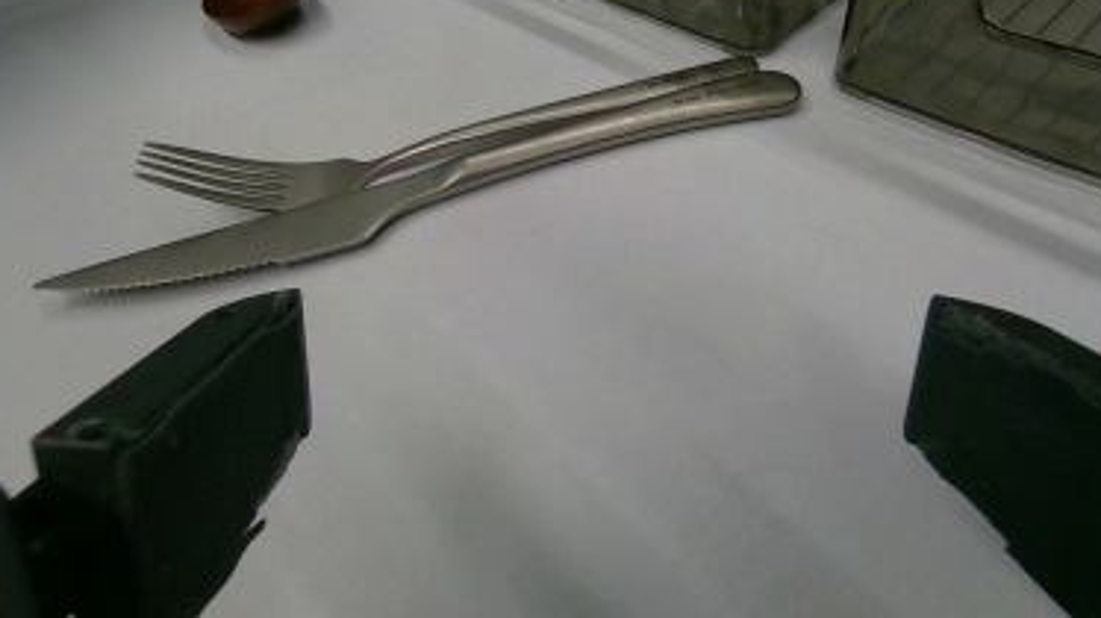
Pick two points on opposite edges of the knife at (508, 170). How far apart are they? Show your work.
Physical size ≈ 20.8 cm
Edges: (108, 290), (797, 85)
Apparent size = √((797 - 108)² + (290 - 85)²) = 719 px
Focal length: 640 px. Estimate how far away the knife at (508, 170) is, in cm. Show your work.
Depth = focal length · physical size / apparent size = 640 · 20.8 / 719 = 18.5 cm
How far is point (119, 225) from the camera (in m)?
0.206
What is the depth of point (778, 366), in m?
0.139
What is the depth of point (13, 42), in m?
0.313
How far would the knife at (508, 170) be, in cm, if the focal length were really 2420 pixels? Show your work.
Depth = focal length · physical size / apparent size = 2420 · 20.8 / 719 = 70.0 cm
